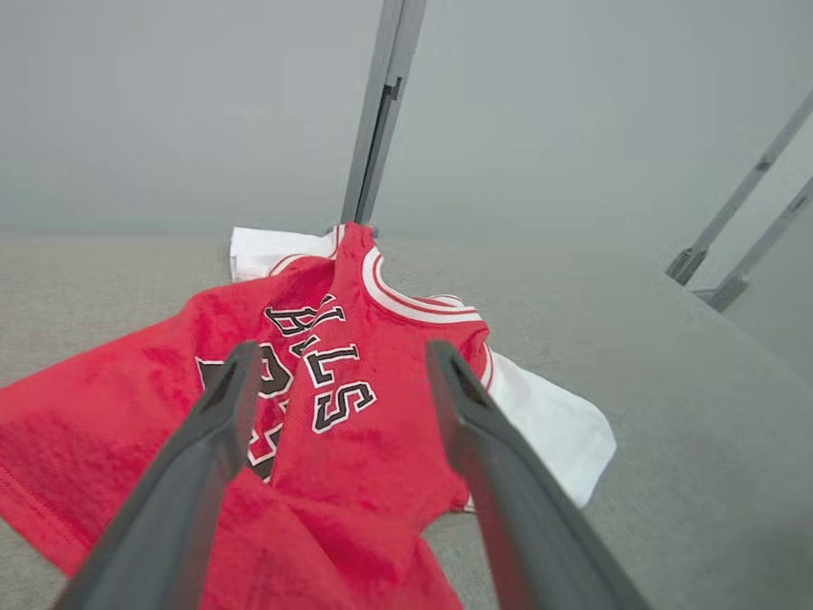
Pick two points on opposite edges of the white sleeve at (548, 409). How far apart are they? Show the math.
Real size ≈ 10.9 cm
Edges: (509, 359), (600, 474)
Size in pixels = √((600 − 509)² + (474 − 359)²) = 147 px
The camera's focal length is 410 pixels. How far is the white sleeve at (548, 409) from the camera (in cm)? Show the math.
Distance = focal length × real size ÷ size in pixels = 410 × 10.9 ÷ 147 = 30.4 cm
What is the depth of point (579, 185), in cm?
91.4
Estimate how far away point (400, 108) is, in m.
0.70
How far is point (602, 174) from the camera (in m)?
0.91
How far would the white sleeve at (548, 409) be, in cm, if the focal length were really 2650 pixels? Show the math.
Distance = focal length × real size ÷ size in pixels = 2650 × 10.9 ÷ 147 = 196.5 cm
